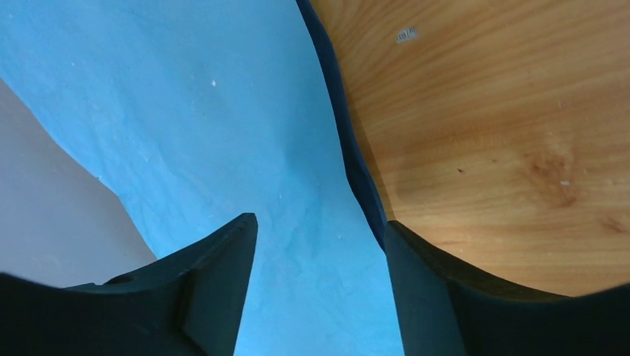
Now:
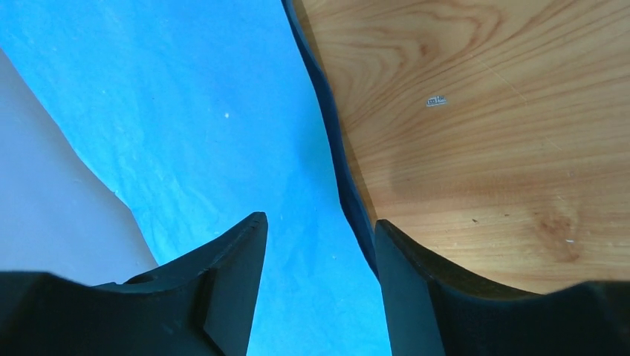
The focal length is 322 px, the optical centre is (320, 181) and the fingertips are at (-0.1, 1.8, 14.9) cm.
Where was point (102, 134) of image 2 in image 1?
[77, 113]
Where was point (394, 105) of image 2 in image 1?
[362, 46]
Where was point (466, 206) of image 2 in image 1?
[449, 155]
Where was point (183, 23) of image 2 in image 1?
out of view
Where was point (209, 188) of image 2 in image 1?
[198, 166]
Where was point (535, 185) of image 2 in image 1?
[523, 123]
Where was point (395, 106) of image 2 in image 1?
[363, 46]
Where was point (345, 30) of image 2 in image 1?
out of view
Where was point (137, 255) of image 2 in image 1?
[128, 244]
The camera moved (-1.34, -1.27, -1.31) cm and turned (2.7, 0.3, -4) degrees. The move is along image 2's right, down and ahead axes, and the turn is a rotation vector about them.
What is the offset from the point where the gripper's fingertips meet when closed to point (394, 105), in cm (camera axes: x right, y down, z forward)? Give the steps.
In image 1: (362, 46)
Lens distortion: small
Corrected for the turn = (362, 46) rotated by (-2.7, -0.3, 4) degrees = (368, 67)
Disparity in y = 67 - 105 = -38 px
Pixels from centre = 67 - 181 = -114 px
Depth = (focal length * move down - pixels from centre * move ahead) / disparity = (322 * (-1.27) - (-114) * (-1.31)) / (-38) = (-408.94 - 149.34) / (-38) = -558.28 / (-38) = 14.7 cm
Right of the camera = (x - centre x) * depth / focal length = (394 - 320) * 14.7 / 322 = 3.4 cm
Down from the camera = (y - centre y) * depth / focal length = (105 - 181) * 14.7 / 322 = -3.5 cm
Offset = (right, down, depth) - fingertips = (3.4, -3.5, 14.7) - (-0.1, 1.8, 14.9) = (3.5, -5.3, -0.2) cm
Between the fingers? no
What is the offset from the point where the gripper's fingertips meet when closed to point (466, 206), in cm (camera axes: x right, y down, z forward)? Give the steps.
In image 1: (449, 155)
Lens distortion: small
Corrected for the turn = (449, 155) rotated by (-2.7, -0.3, 4) degrees = (448, 179)
Disparity in y = 179 - 206 = -27 px
Pixels from centre = 179 - 181 = -2 px
Depth = (focal length * move down - pixels from centre * move ahead) / disparity = (322 * (-1.27) - (-2) * (-1.31)) / (-27) = (-408.94 - 2.62) / (-27) = -411.56 / (-27) = 15.2 cm
Right of the camera = (x - centre x) * depth / focal length = (466 - 320) * 15.2 / 322 = 6.9 cm
Down from the camera = (y - centre y) * depth / focal length = (206 - 181) * 15.2 / 322 = 1.2 cm
Offset = (right, down, depth) - fingertips = (6.9, 1.2, 15.2) - (-0.1, 1.8, 14.9) = (7.0, -0.6, 0.3) cm
Between the fingers? no
